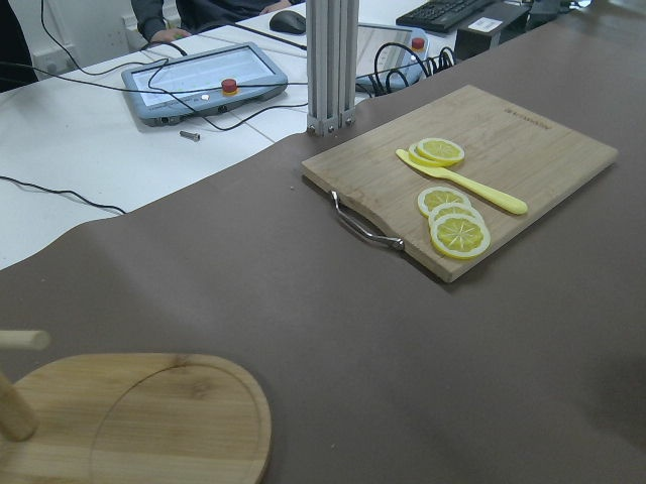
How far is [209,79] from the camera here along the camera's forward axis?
947mm

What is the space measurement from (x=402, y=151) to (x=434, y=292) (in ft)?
0.696

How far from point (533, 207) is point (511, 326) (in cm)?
15.9

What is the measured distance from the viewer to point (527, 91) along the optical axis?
740 mm

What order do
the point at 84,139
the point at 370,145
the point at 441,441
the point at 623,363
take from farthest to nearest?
1. the point at 84,139
2. the point at 370,145
3. the point at 623,363
4. the point at 441,441

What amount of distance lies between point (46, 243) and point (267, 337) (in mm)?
427

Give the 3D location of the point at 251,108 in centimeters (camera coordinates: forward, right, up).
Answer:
(91.6, -14.0, 26.7)

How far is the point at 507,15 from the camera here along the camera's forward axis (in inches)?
43.14

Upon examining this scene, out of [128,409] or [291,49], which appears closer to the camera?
[128,409]

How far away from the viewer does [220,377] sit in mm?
375

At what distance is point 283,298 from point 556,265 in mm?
275

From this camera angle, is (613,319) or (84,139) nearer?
(613,319)

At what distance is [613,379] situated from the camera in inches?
14.92

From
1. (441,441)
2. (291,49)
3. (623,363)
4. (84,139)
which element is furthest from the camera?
(291,49)

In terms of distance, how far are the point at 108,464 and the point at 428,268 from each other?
31.7 cm

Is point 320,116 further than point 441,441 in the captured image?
Yes

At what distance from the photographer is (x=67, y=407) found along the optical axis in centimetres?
35.6

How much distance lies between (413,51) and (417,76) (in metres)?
0.093

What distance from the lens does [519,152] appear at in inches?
23.12

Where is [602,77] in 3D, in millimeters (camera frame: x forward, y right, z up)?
(776, 462, 279)

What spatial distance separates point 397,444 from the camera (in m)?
0.343

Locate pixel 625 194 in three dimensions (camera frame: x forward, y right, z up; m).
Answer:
(0.554, 0.357, 0.060)

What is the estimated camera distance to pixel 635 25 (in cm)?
94.5
